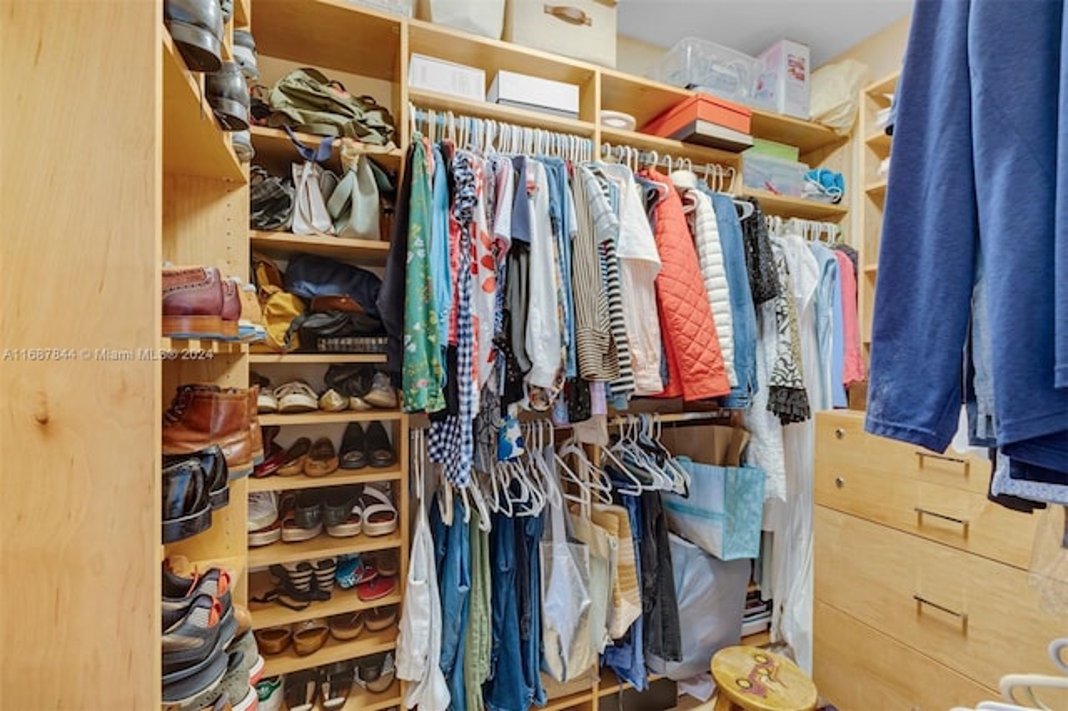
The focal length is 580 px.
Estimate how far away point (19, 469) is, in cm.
88.4
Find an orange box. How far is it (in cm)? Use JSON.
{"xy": [701, 112], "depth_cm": 212.0}
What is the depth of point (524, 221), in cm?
168.3
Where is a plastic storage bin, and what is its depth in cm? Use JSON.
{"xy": [708, 69], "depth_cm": 224.6}
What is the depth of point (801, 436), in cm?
233.1
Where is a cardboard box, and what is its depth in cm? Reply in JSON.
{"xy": [534, 94], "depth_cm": 197.1}
